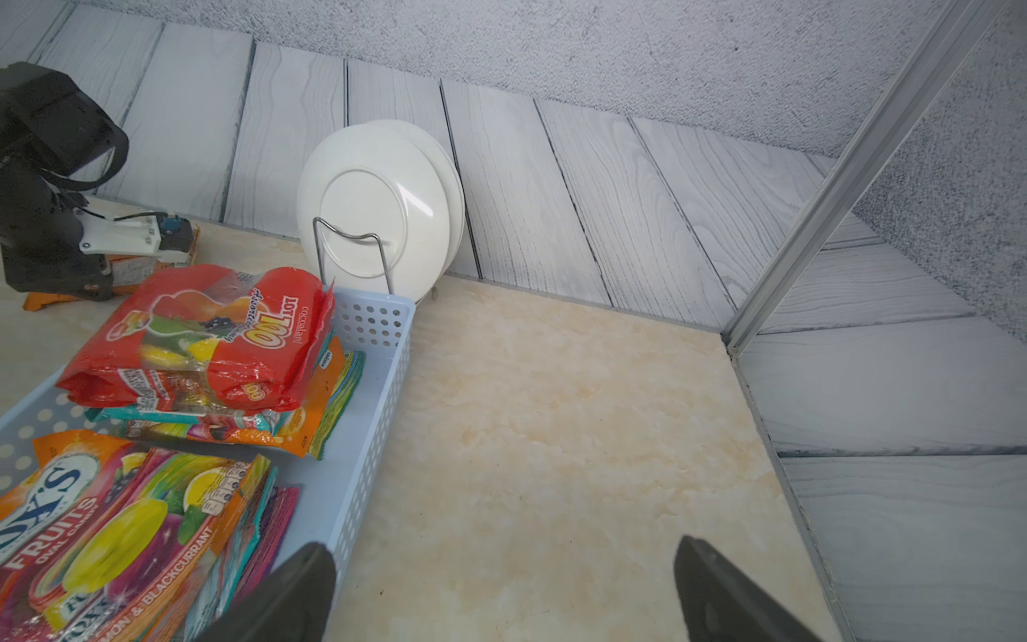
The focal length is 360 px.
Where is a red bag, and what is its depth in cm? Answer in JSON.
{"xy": [215, 335], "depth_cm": 27.8}
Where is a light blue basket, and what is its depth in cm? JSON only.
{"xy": [372, 319], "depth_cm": 39.8}
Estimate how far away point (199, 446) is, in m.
0.333
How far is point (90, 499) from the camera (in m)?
0.238
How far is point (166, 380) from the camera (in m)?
0.270
